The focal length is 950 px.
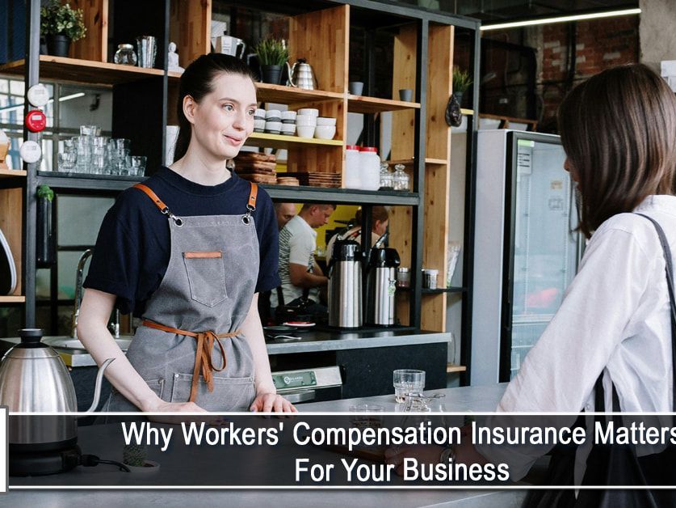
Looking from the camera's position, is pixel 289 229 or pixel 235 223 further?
pixel 289 229

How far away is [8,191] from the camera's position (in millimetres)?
4007

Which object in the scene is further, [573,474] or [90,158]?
[90,158]

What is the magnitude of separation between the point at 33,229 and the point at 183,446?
7.23 feet

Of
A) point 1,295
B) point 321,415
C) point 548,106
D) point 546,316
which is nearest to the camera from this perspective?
point 321,415

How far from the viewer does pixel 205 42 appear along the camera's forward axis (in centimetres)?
423

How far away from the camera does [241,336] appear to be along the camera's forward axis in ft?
7.35

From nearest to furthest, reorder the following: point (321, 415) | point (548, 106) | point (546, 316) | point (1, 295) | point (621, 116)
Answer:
point (621, 116) → point (321, 415) → point (1, 295) → point (546, 316) → point (548, 106)

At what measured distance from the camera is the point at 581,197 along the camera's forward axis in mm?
1558

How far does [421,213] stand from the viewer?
5156mm

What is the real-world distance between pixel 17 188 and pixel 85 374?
0.91m

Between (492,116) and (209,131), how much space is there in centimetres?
917

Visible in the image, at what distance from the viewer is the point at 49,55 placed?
3854 millimetres

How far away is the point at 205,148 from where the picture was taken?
2.18 m

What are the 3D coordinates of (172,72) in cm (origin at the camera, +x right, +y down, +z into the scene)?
(-72, -79, 413)

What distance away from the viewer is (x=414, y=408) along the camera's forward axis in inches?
79.3

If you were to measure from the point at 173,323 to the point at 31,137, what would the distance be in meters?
1.92

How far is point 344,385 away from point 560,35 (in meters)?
8.23

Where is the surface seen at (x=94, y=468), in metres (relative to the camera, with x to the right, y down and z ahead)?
(-0.42, 0.37, 1.61)

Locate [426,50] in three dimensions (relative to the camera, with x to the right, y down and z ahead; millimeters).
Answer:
(474, -1086, 5114)

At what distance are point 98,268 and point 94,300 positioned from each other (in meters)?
0.07

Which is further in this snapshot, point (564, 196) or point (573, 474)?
point (564, 196)

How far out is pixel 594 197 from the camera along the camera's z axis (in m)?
1.51
